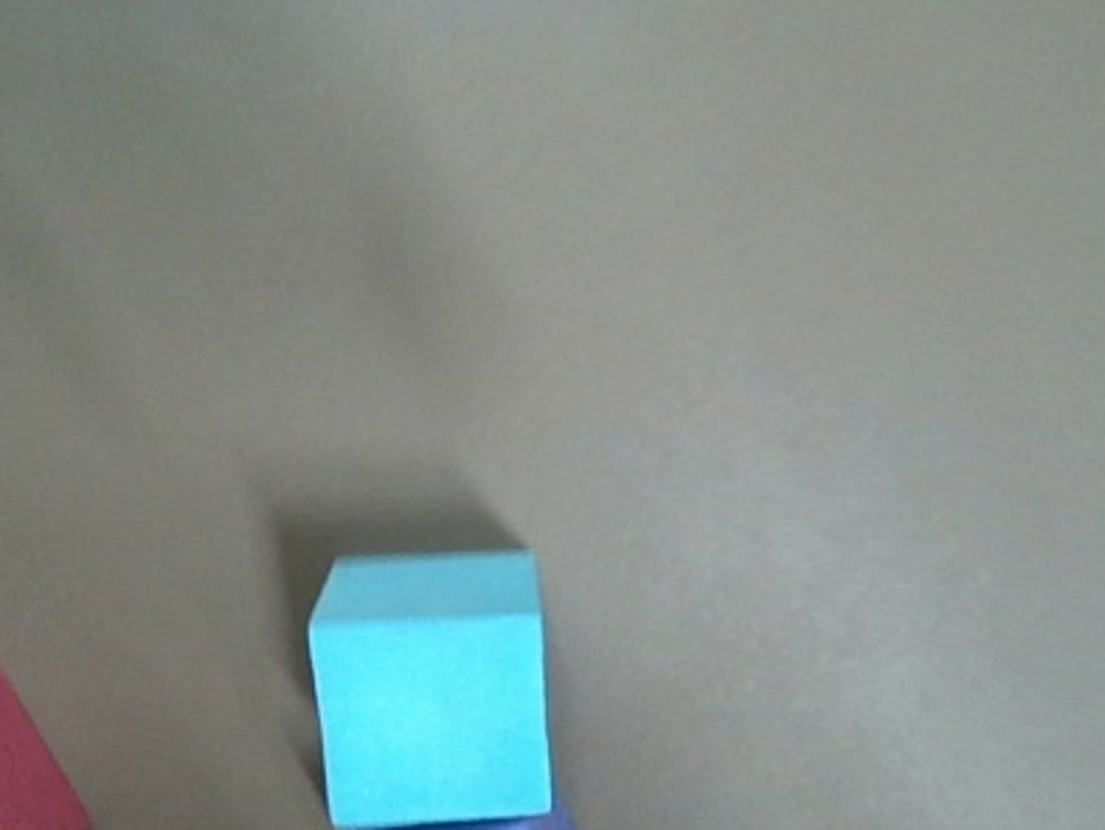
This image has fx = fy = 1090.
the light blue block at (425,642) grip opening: 2.3in
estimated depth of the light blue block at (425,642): 11.0in
